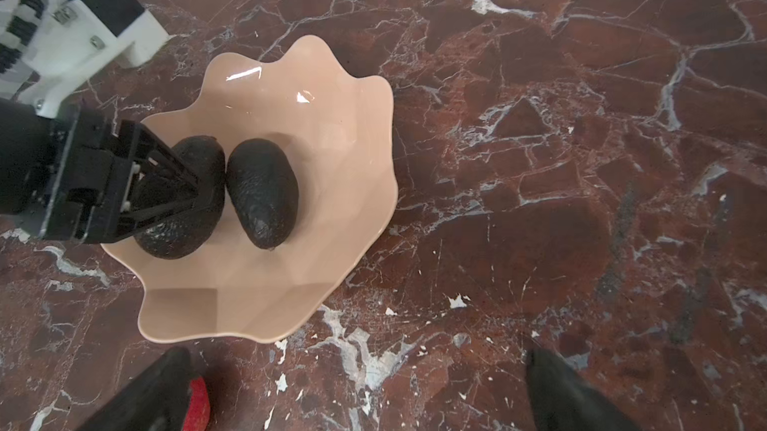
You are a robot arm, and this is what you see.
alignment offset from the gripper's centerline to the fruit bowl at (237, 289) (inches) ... 3.5 to the left / 4.4 down
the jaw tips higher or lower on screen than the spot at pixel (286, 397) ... higher
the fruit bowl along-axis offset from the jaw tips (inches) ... 5.4
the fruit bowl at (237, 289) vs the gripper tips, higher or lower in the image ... higher
